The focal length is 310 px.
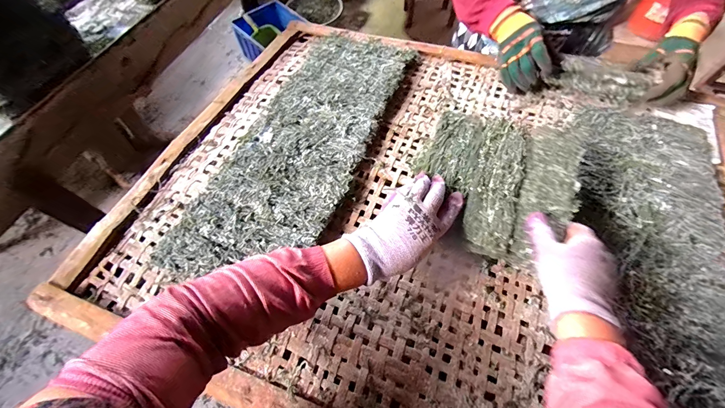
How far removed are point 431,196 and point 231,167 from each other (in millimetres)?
340

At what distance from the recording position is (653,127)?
22.21 inches

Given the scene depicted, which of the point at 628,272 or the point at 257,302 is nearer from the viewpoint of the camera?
the point at 257,302

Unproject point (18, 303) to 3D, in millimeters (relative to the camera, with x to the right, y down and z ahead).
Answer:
(-1518, 437, 1351)

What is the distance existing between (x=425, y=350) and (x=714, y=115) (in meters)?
0.732

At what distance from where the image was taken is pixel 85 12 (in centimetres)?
82.0

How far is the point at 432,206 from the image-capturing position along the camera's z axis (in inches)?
14.54

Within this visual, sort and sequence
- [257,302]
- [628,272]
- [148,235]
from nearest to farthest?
[257,302], [628,272], [148,235]

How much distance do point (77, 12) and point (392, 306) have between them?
1.130 m

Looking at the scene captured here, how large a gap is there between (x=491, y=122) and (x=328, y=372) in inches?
16.72

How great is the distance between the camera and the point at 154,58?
3.151ft

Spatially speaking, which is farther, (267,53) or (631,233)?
(267,53)

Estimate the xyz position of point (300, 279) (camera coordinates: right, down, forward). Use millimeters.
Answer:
(-63, 77, 314)

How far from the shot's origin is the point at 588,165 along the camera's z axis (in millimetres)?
524

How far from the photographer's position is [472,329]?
1.358 feet

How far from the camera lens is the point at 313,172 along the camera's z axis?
1.678 feet

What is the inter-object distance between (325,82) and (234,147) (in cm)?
22.5

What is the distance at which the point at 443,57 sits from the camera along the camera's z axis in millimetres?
720

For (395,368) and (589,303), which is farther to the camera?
(395,368)

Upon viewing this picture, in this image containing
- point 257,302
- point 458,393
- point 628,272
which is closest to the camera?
point 257,302

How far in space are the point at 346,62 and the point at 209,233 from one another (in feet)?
1.497

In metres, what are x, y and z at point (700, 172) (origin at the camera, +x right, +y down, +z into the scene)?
(0.566, -0.052, 0.512)

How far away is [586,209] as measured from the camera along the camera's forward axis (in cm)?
47.6
